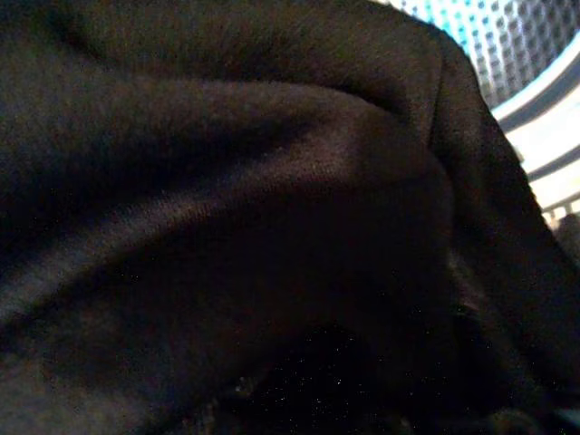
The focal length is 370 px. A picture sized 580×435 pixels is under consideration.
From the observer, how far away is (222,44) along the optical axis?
0.197 ft

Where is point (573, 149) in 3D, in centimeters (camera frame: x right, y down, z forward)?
(25.7, -5.7, 33.1)

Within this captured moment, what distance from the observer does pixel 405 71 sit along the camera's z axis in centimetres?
7.1

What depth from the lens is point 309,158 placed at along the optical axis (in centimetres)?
6.3

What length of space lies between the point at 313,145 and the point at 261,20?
0.022m

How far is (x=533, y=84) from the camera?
13.73 inches

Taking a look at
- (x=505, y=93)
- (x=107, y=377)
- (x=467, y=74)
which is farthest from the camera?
(x=505, y=93)

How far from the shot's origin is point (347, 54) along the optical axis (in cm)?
6.6

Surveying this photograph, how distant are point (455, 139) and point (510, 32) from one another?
14.10 inches

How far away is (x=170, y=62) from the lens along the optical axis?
0.193ft

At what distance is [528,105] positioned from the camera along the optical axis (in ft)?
1.156

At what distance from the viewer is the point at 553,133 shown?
0.341 m

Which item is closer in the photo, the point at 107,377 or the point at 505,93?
the point at 107,377

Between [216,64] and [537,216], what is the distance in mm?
79

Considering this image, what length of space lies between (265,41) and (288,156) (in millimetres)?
20

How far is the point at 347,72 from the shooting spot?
6.8cm

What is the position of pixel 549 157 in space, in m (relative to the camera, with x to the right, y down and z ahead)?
(0.244, -0.052, 0.342)

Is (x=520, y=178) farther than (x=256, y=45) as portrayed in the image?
Yes

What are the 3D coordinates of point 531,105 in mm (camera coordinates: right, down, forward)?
(233, -103, 351)

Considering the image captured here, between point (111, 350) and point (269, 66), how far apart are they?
0.175 feet

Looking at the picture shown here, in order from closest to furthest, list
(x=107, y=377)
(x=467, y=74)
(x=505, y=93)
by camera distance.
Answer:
(x=107, y=377)
(x=467, y=74)
(x=505, y=93)

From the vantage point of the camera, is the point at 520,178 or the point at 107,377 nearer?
the point at 107,377
